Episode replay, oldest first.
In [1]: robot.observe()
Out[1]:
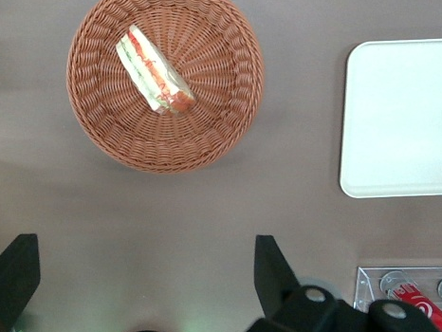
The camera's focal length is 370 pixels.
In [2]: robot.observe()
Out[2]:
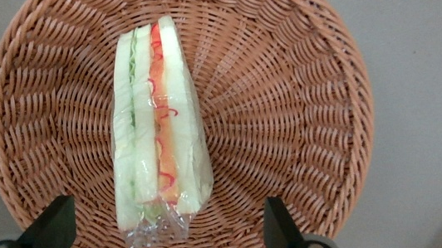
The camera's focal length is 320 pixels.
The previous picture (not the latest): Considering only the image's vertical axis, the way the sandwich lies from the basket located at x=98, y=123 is up.
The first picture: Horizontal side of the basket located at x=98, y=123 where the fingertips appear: right
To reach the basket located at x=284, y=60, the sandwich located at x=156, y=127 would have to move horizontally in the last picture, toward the right.
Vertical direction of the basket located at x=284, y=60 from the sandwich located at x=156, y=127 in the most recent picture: up
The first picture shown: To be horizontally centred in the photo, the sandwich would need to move right.
